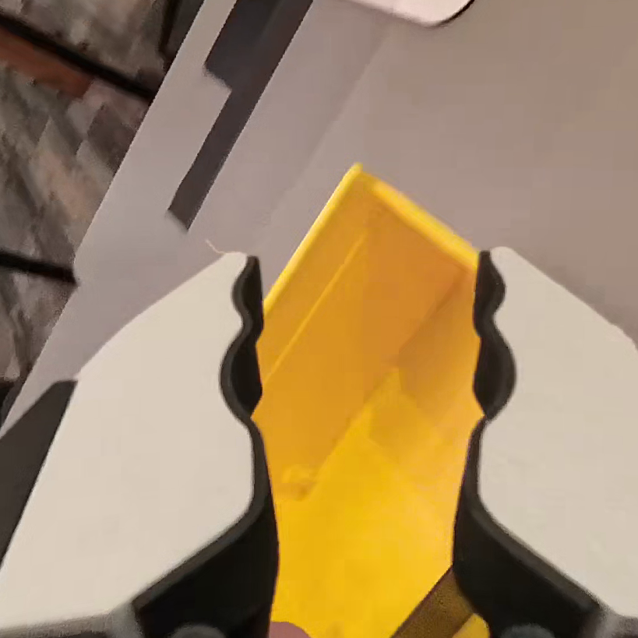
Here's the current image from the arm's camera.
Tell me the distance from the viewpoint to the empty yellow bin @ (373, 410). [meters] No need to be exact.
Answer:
0.38 meters.
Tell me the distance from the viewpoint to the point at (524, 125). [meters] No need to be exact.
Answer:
0.35 meters.
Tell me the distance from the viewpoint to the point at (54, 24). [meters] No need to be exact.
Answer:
3.19 meters.
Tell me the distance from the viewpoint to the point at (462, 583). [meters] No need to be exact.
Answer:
0.08 meters.
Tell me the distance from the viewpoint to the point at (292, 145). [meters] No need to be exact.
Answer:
0.50 meters.
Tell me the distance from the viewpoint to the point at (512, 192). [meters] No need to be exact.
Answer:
0.34 meters.
